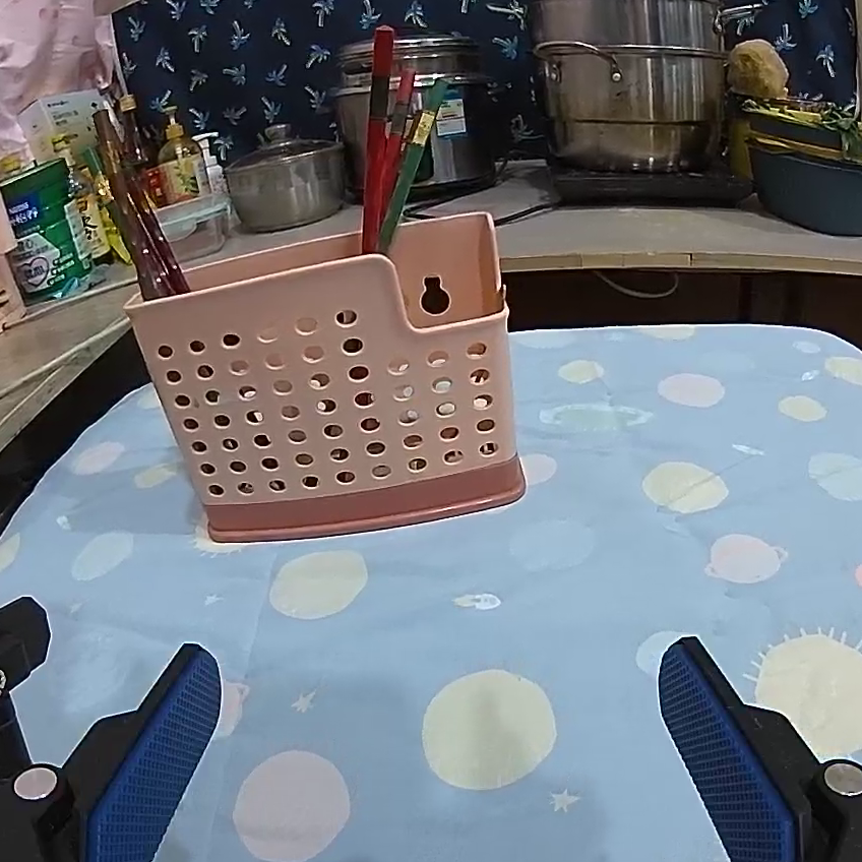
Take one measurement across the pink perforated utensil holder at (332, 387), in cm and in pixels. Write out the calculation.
Real size ≈ 16.0 cm
Edge pixels: (305, 242), (358, 531)
Size in pixels = sqrt((358 - 305)^2 + (531 - 242)^2) = 294 px
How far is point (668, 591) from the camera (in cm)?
27.5
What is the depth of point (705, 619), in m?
0.258
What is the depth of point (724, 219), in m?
0.690
